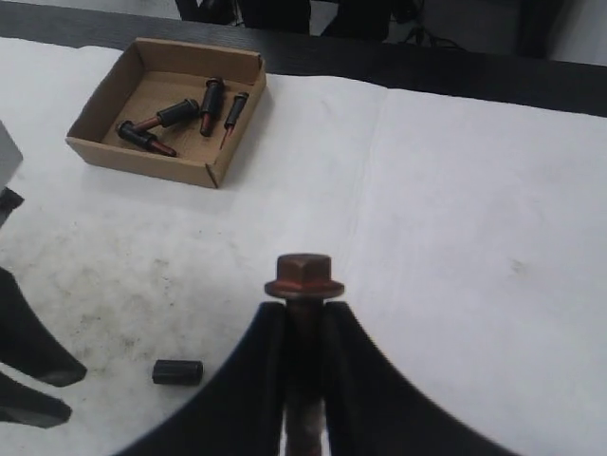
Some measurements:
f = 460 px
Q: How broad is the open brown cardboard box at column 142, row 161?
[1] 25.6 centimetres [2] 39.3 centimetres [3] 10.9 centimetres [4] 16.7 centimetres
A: 4
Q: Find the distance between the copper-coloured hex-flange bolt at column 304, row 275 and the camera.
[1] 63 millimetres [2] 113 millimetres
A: 2
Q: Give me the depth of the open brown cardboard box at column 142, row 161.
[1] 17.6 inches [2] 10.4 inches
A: 1
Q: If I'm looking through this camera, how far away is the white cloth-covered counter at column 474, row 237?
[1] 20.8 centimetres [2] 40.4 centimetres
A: 2
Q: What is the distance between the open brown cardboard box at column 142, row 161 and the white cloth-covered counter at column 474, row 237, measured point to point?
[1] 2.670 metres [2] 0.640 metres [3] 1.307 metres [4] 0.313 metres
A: 4
